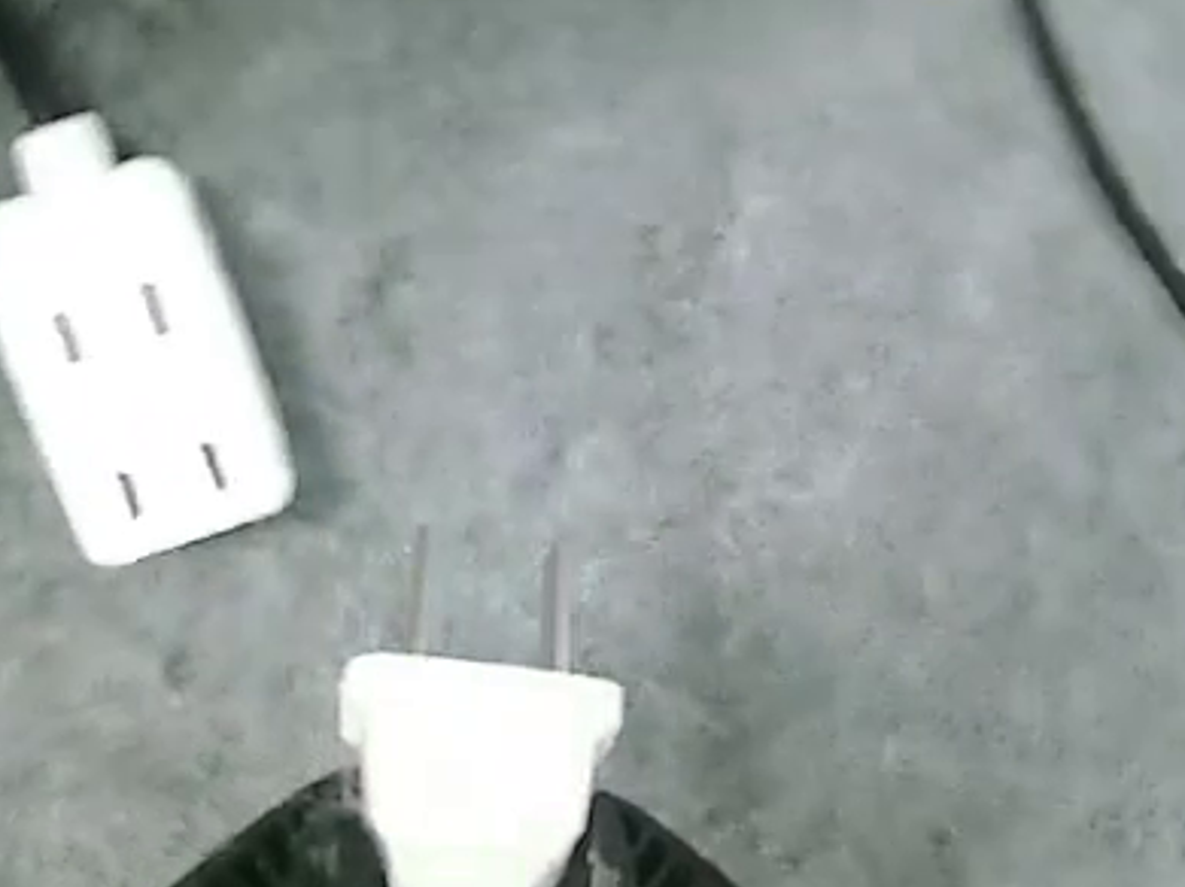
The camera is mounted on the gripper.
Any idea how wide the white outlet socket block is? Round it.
about 0.03 m
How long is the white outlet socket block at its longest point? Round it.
about 0.06 m
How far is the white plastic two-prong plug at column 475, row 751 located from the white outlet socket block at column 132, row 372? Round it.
about 0.09 m
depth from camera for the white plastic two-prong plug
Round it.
about 0.12 m
